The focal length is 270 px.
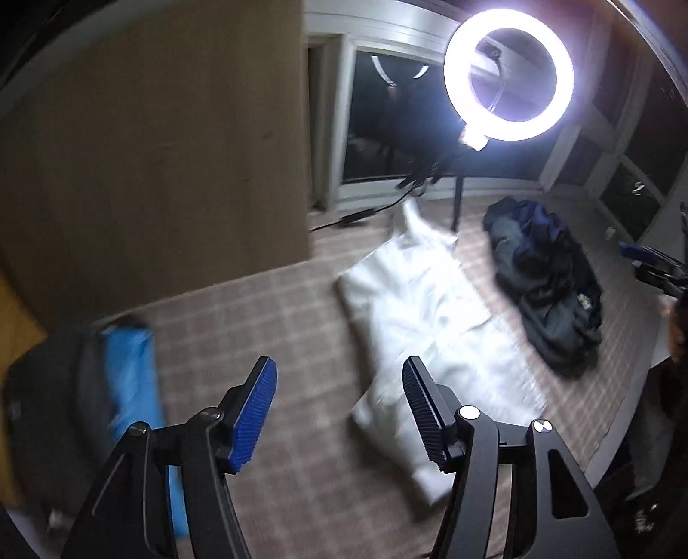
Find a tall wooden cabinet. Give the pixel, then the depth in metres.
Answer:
[172,171], 0.245 metres

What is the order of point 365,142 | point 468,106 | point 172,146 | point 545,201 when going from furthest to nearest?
point 545,201
point 365,142
point 468,106
point 172,146

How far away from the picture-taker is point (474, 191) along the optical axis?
613mm

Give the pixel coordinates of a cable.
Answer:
(356, 215)

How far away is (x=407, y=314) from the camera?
351 mm

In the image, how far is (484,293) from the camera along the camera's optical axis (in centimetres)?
41.7

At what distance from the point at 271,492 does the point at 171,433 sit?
0.244m

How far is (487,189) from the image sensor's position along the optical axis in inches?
24.83

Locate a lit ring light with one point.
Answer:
(510, 75)

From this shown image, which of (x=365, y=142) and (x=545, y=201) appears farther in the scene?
(x=545, y=201)

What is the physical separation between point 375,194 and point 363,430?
1.469 ft

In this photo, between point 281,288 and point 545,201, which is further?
point 545,201

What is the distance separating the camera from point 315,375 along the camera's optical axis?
0.315 meters

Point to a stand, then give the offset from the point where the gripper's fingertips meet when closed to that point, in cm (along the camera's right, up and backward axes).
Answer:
(458, 202), offset (23.1, 20.6, -33.2)

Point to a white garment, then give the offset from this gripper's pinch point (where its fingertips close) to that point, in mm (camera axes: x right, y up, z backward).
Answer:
(434, 335), offset (128, -27, -212)

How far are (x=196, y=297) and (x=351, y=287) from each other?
234mm

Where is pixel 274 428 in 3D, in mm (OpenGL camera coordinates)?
(-77, -161, -272)

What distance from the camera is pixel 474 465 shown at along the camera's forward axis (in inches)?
1.95

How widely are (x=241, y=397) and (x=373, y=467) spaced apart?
0.251 meters

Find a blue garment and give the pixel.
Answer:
(129, 378)

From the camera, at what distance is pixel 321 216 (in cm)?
47.8

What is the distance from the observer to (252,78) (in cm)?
20.6

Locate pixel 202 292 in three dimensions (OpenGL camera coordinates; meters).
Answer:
(-0.209, -0.003, -0.362)
